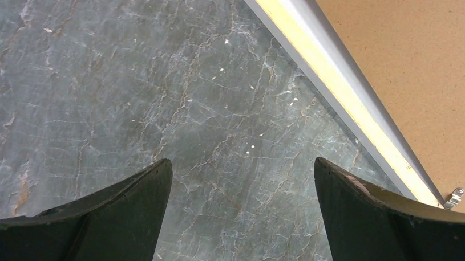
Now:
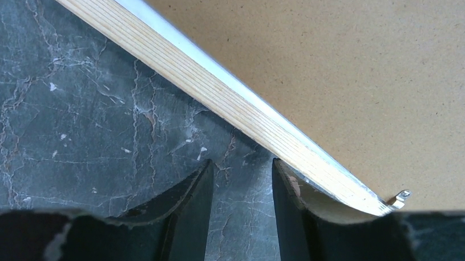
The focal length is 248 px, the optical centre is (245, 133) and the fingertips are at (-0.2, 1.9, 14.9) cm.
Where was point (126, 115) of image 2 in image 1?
[258, 67]
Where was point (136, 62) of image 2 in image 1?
[272, 39]
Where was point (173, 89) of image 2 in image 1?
[288, 59]
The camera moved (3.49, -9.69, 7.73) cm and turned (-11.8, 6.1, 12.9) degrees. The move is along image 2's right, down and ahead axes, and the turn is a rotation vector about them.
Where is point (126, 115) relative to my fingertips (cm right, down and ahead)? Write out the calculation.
Match in image 1: (258, 67)
Lens distortion: small
With the camera's turn undone = (258, 67) rotated by (11.8, -6.1, -12.9) degrees = (209, 10)
Shift in y = 10 - 115 = -105 px
Pixels from centre = 10 - 133 = -123 px
Depth = (focal length * move down - pixels from centre * move ahead) / shift = (248 * (-9.69) - (-123) * 7.73) / (-105) = (-2403.12 - (-950.79)) / (-105) = -1452.33 / (-105) = 13.8 cm
Right of the camera = (x - centre x) * depth / focal length = (126 - 245) * 13.8 / 248 = -6.6 cm
Down from the camera = (y - centre y) * depth / focal length = (115 - 133) * 13.8 / 248 = -1.0 cm
From the fingertips = (right, down, depth) - fingertips = (-6.6, -1.0, 13.8) - (-0.2, 1.9, 14.9) = (-6.4, -2.9, -1.1) cm
Between the fingers? no
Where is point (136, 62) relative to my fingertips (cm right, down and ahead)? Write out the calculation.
Match in image 1: (272, 39)
Lens distortion: small
With the camera's turn undone = (272, 39) rotated by (11.8, -6.1, -12.9) degrees = (217, -26)
Shift in y = -26 - 62 = -88 px
Pixels from centre = -26 - 133 = -159 px
Depth = (focal length * move down - pixels from centre * move ahead) / shift = (248 * (-9.69) - (-159) * 7.73) / (-88) = (-2403.12 - (-1229.07)) / (-88) = -1174.05 / (-88) = 13.3 cm
Right of the camera = (x - centre x) * depth / focal length = (136 - 245) * 13.3 / 248 = -5.8 cm
Down from the camera = (y - centre y) * depth / focal length = (62 - 133) * 13.3 / 248 = -3.8 cm
From the fingertips = (right, down, depth) - fingertips = (-5.8, -3.8, 13.3) - (-0.2, 1.9, 14.9) = (-5.6, -5.7, -1.6) cm
Between the fingers? no
